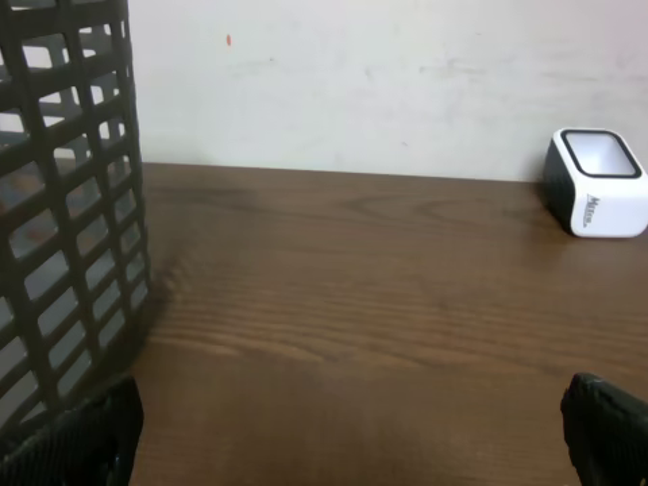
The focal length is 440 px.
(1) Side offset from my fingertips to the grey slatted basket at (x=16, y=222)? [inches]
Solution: Lining my fingers up with the grey slatted basket takes a sideways move of 5.5 in left.
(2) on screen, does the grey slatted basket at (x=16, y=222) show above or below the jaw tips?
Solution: In the image, the grey slatted basket at (x=16, y=222) is above the jaw tips.
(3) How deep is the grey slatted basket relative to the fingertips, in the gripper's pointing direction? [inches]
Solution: Depth-wise, along the approach, the grey slatted basket lies in front of the fingers by 3.9 in.
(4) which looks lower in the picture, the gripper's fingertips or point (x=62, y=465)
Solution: In the picture, point (x=62, y=465) appears lower than the gripper's fingertips.
